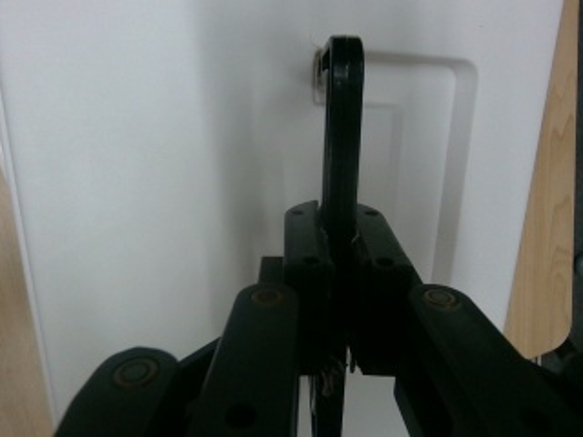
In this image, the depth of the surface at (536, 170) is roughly 376 mm.
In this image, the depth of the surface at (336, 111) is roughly 84 mm.
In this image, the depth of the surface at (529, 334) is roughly 418 mm.
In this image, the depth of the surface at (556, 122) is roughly 372 mm.
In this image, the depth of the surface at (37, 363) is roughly 272 mm.
